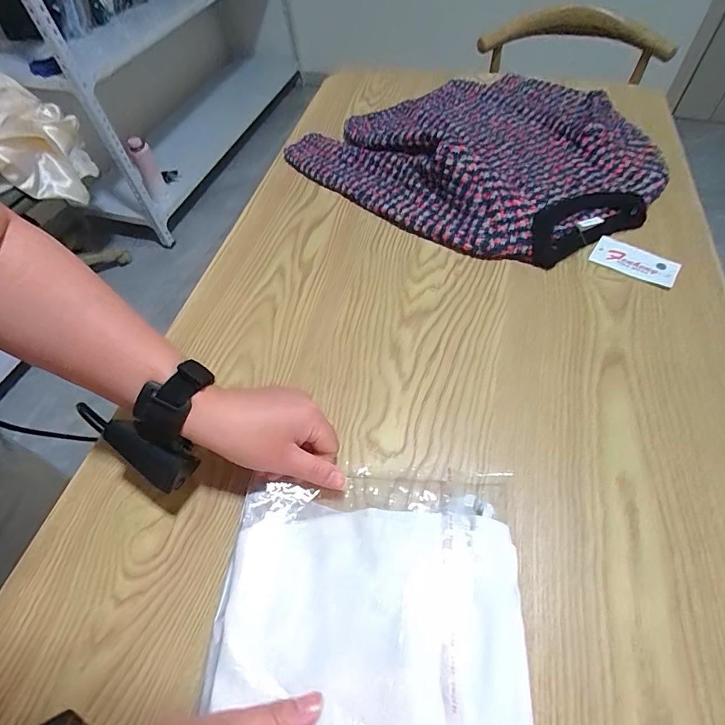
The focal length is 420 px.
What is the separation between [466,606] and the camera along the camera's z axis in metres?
0.274

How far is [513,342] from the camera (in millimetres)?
434

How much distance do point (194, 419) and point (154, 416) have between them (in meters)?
0.029

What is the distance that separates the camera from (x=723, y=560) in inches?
12.15

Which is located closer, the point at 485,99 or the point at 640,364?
the point at 640,364

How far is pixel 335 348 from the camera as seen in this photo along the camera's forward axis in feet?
1.442

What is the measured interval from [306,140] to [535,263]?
40.5 cm

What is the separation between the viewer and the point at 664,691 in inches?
10.52

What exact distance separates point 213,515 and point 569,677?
27.9 cm

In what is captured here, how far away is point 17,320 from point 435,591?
33.6 centimetres

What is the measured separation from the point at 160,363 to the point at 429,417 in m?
0.230

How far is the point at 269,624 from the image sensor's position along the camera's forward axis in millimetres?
281

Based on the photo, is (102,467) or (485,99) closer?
(102,467)

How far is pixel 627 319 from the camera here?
449 mm

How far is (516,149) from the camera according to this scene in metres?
0.618

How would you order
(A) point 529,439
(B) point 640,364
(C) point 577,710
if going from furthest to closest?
(B) point 640,364
(A) point 529,439
(C) point 577,710

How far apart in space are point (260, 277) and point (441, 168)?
264mm

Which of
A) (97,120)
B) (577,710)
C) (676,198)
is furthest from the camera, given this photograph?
(97,120)

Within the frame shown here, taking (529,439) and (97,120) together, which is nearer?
(529,439)

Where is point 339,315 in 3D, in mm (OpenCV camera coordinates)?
(-25, -53, 469)

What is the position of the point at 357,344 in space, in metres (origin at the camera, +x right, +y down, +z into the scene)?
(-0.005, -0.019, 0.442)

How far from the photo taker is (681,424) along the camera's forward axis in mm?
378

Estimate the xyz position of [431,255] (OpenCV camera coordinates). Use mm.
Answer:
(85, -131, 516)
